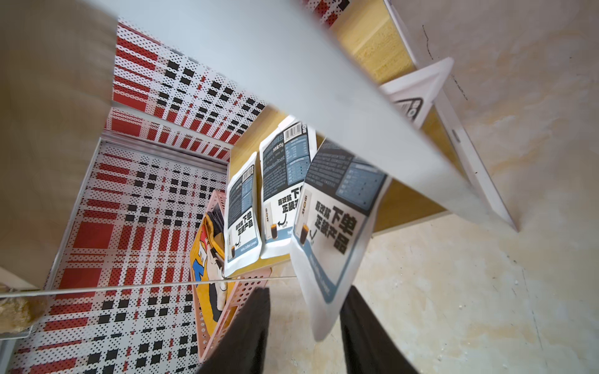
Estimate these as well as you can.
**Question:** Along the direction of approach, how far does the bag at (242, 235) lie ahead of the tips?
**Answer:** About 5.0 in.

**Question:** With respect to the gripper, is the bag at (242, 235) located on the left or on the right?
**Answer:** Left, that's it.

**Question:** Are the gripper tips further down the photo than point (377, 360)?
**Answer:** No.

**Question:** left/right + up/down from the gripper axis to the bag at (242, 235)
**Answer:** The gripper should go 2.7 in to the left and 2.7 in down.

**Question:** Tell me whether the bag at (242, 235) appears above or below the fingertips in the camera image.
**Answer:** In the camera image, the bag at (242, 235) is above the fingertips.

